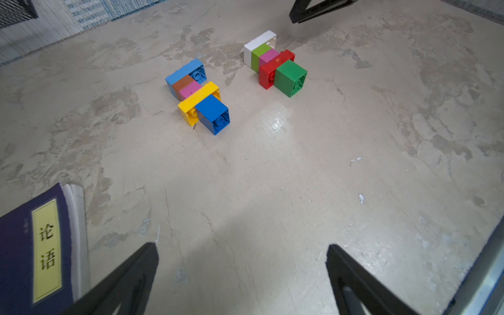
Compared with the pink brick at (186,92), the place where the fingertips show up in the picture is lower.
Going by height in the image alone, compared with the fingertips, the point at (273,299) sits lower.
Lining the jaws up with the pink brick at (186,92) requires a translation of 8.3 cm left and 4.5 cm up.
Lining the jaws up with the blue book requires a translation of 20.6 cm left and 8.9 cm down.
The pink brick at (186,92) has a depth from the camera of 25.6 cm.
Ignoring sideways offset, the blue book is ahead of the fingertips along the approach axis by 5.2 cm.
